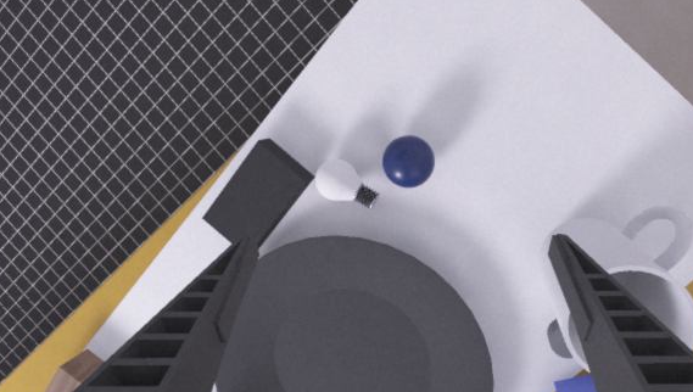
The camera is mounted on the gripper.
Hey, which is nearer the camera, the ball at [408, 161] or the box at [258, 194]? the ball
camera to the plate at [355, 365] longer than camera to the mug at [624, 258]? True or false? true
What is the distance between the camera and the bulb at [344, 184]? approximately 36.8 centimetres
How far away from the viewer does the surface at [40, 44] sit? approximately 123.8 centimetres
